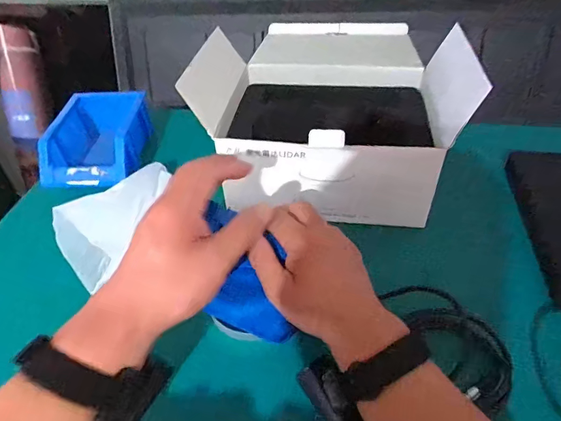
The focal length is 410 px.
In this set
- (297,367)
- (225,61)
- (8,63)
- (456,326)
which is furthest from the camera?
(8,63)

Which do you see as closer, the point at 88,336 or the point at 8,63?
the point at 88,336

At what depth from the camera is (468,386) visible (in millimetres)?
375

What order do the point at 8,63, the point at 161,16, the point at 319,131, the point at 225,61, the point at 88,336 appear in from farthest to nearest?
the point at 8,63
the point at 161,16
the point at 225,61
the point at 319,131
the point at 88,336

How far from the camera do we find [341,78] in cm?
61.0

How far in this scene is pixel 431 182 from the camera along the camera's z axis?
18.65 inches

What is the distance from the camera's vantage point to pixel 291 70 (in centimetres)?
61.6

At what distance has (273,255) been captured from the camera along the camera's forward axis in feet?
1.207

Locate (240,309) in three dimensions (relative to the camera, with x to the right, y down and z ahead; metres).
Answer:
(-0.038, 0.094, 0.384)

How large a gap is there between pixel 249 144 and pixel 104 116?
293 millimetres

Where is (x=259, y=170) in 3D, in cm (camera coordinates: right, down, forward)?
(-2.5, -4.8, 49.6)

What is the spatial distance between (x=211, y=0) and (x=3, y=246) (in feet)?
2.260

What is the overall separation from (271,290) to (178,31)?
2.670 ft

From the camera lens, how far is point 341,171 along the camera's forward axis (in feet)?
1.573

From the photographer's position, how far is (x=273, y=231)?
14.92 inches

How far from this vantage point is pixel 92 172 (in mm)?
565

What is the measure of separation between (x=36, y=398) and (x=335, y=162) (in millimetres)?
356

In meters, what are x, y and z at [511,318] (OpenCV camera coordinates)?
(0.255, 0.119, 0.448)

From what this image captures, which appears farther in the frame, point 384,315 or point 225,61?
point 225,61

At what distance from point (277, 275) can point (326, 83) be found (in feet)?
1.211

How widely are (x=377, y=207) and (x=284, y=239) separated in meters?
0.189

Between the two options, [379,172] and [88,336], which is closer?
[88,336]

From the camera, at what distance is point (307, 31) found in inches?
30.06
